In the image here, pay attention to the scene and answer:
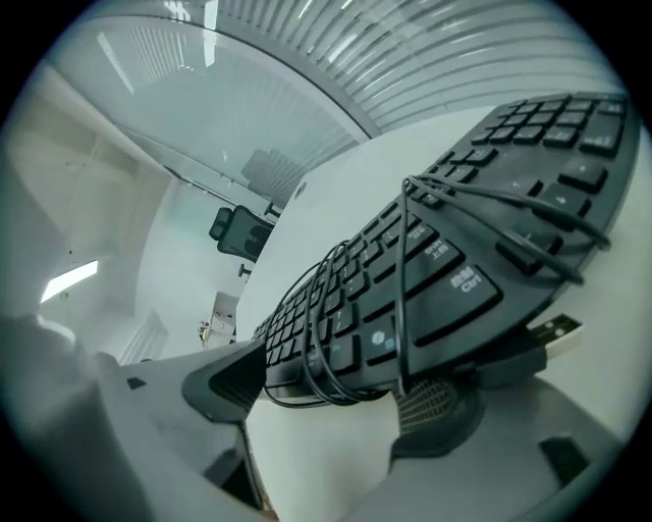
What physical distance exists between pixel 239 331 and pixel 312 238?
1.231ft

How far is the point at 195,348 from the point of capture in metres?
2.449

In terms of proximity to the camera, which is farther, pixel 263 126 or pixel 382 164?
pixel 263 126

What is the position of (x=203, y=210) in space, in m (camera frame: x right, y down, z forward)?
(-2.189, -0.967, 2.213)

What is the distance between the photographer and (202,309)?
2492mm

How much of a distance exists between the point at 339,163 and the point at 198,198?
3061 millimetres

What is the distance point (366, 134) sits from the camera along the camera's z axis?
24.9 cm

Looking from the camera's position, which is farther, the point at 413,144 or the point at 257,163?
the point at 257,163

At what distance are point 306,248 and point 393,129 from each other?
0.853 feet

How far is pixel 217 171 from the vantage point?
2.903 ft

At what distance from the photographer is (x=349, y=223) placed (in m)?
0.194

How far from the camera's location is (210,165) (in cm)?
81.2

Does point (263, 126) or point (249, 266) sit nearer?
point (263, 126)

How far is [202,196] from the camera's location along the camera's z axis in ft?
7.040

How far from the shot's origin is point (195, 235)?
2223mm

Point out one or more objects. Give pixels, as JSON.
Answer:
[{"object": "USB plug", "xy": [550, 331]}]

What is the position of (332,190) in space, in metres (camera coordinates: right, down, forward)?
(0.011, -0.145, 0.280)

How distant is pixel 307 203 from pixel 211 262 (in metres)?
2.970
